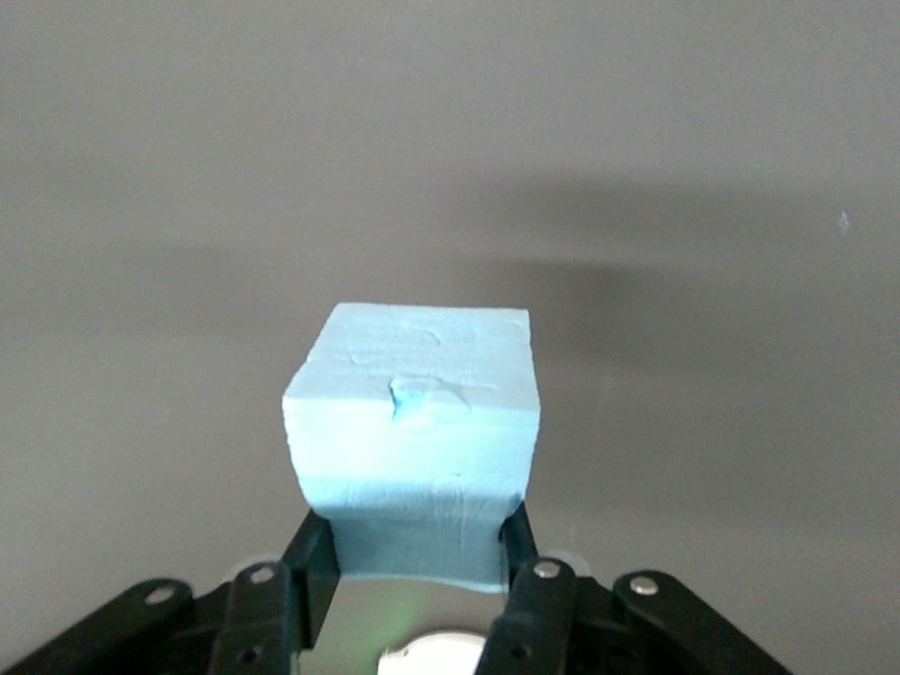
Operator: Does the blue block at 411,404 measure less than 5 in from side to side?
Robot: Yes.
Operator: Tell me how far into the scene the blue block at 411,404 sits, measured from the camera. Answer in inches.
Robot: 5.0
